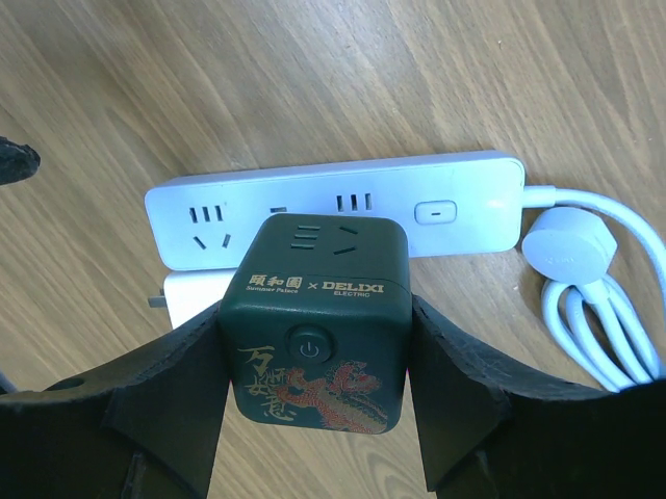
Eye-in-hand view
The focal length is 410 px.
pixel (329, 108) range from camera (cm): 20
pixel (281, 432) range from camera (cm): 27
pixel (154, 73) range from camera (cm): 21
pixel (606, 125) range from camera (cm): 19
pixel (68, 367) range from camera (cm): 27
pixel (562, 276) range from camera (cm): 19
